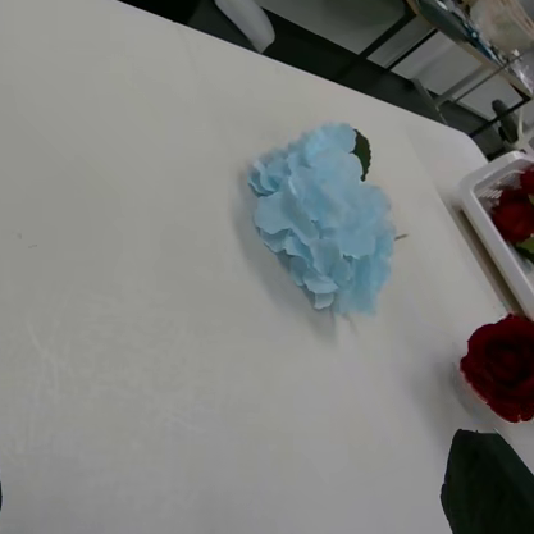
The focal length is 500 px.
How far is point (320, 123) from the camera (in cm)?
63.4
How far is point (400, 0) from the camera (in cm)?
291.2
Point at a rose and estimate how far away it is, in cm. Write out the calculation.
Pixel: (505, 368)
Edges: (496, 323), (496, 414)
Size in the image = 414 - 323 = 91 px
Real size ≈ 8.7 cm
Distance from the camera = focal length * real size / size in the image = 500 * 8.7 / 91 = 47.8 cm
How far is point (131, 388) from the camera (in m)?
0.279
